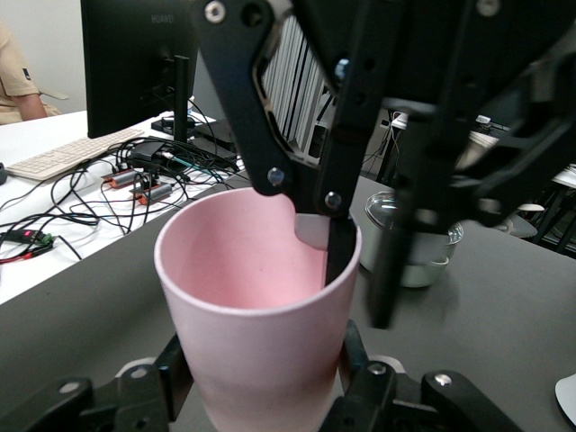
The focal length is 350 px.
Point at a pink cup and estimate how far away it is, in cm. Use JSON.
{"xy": [261, 326], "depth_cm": 8.9}
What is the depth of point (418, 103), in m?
0.099
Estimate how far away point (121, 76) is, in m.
0.849
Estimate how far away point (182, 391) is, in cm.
13.4
